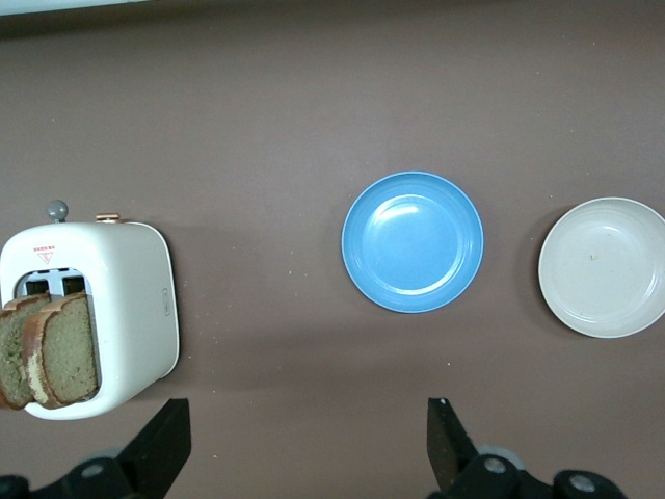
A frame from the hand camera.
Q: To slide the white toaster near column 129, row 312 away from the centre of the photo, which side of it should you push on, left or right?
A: right
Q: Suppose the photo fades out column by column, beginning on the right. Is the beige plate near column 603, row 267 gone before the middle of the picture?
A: yes
